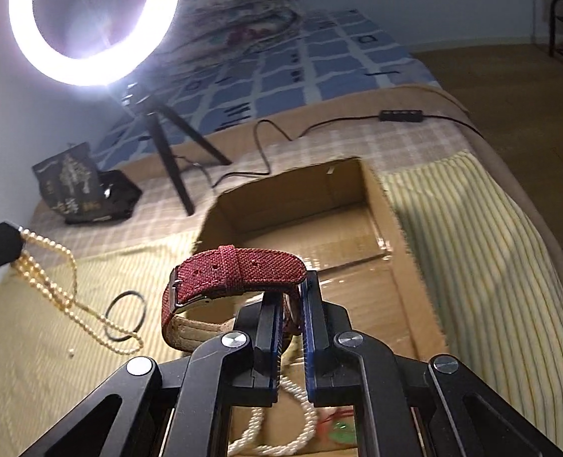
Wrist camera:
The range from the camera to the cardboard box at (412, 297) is twenty-one centimetres.
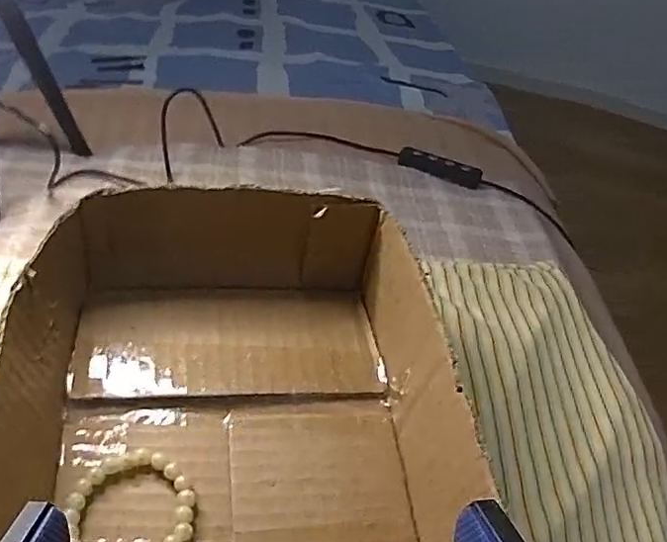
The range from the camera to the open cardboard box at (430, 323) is twenty-six centimetres.
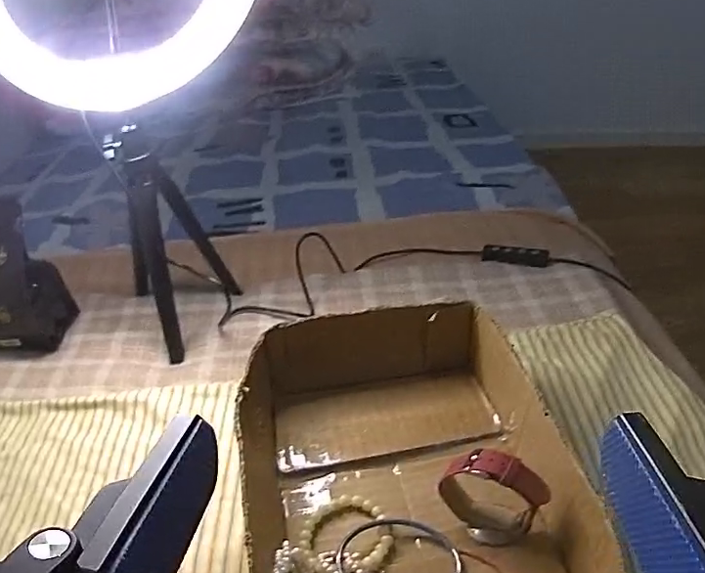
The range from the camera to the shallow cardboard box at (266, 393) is forty-three centimetres.
